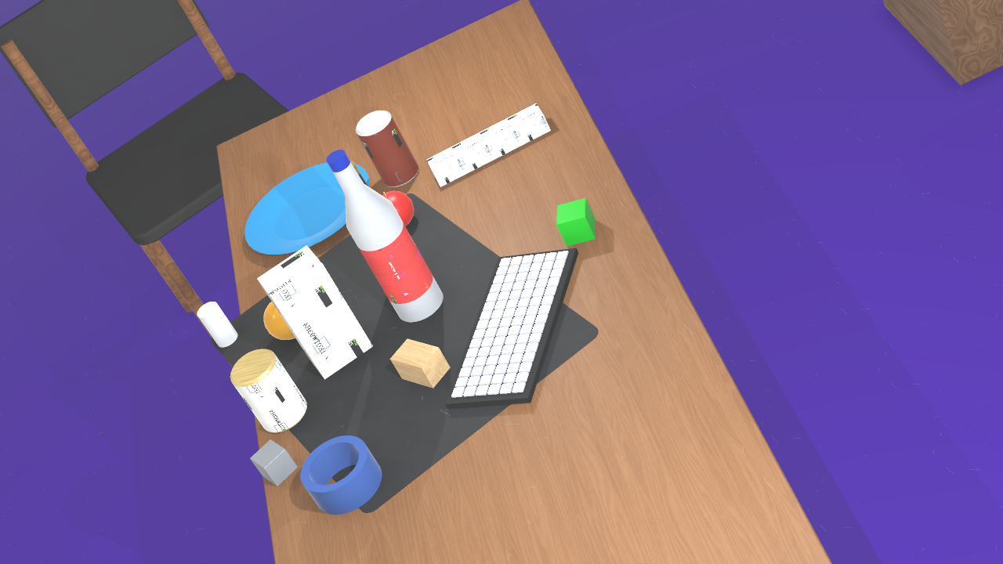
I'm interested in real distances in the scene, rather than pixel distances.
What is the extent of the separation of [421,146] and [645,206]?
34.46 inches

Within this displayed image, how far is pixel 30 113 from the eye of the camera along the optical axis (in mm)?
5109

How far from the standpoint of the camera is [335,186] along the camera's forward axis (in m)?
2.784

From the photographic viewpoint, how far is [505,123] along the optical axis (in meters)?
2.666

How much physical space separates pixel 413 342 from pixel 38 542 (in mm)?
1536

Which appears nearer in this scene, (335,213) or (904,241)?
(335,213)

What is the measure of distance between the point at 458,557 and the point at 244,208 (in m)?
1.041

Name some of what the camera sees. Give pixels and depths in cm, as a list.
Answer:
- box [315,312]: 234.1 cm
- keyboard [512,330]: 229.1 cm

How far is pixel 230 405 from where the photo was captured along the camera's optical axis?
3.572 metres

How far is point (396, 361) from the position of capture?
2301 millimetres

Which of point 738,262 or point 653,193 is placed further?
point 653,193

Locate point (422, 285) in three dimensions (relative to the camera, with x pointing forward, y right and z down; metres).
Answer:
(2.390, -0.118, 0.005)

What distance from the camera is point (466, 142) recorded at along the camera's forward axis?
8.758 feet

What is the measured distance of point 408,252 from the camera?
2356 mm

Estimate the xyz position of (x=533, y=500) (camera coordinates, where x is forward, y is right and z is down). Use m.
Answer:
(2.053, 0.041, 0.282)

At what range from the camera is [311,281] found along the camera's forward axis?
2.315 metres

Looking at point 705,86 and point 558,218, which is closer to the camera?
point 558,218

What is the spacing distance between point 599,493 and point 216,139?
177.9 centimetres
